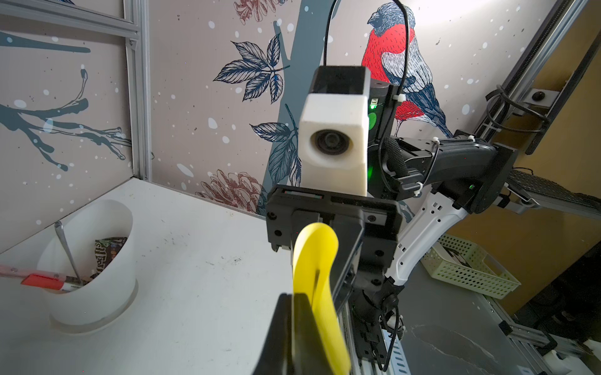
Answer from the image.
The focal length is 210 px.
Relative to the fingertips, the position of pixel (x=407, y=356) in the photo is lower.
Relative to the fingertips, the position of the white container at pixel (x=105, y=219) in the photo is higher.
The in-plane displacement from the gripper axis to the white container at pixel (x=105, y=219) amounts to 0.34 meters left and 0.13 meters down.
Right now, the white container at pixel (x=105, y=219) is 0.44 meters from the gripper tips.
